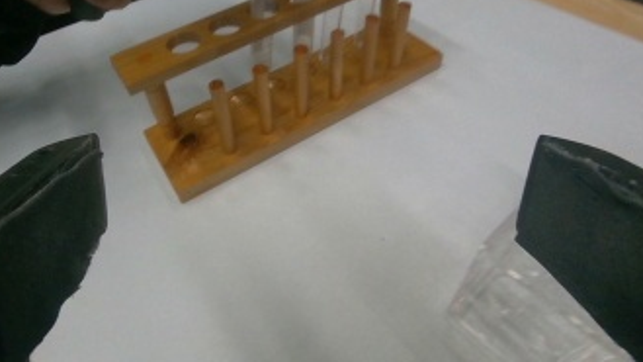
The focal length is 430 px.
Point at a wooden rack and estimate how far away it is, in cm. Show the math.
Position in the image: (212, 141)
Edges: (147, 129), (409, 8)
Span in the image = √((409 - 147)² + (129 - 8)²) = 289 px
Physical span ≈ 21.1 cm
Depth = focal length · physical span / span in the image = 430 · 21.1 / 289 = 31.4 cm
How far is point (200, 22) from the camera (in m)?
0.281
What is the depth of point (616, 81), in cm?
32.8
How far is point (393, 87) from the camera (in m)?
0.337
